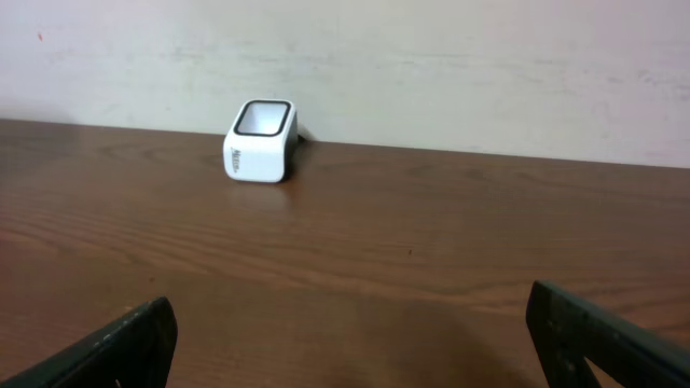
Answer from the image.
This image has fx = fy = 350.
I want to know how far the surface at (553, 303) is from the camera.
About 8.4 centimetres from the camera.
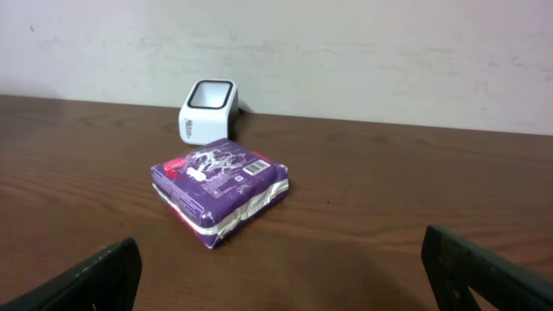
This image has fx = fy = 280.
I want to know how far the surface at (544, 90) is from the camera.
About 50.2 centimetres from the camera.
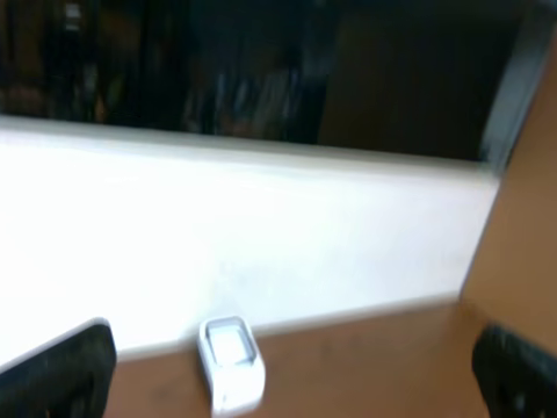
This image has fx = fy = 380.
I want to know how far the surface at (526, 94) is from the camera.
About 90.5 centimetres from the camera.
